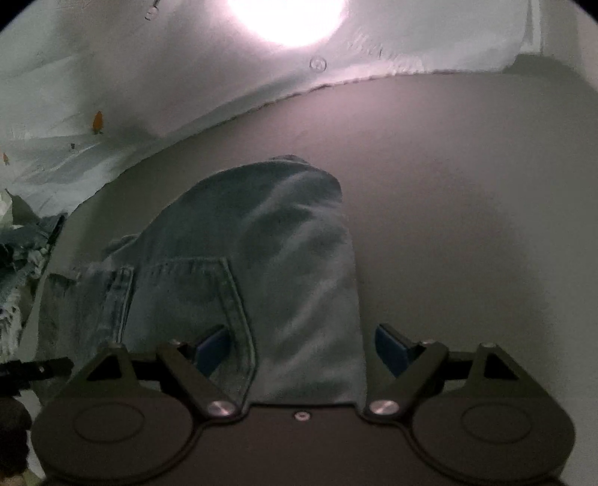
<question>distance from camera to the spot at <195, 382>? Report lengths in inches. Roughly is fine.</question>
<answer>3 in</answer>
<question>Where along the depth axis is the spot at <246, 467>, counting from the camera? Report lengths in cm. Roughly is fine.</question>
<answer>4 cm</answer>
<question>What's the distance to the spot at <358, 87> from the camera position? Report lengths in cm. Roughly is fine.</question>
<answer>32 cm</answer>
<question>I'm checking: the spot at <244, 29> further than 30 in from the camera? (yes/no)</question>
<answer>no</answer>
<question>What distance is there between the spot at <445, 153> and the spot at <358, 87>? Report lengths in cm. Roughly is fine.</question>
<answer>18 cm</answer>
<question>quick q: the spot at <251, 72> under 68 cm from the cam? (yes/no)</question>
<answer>yes</answer>
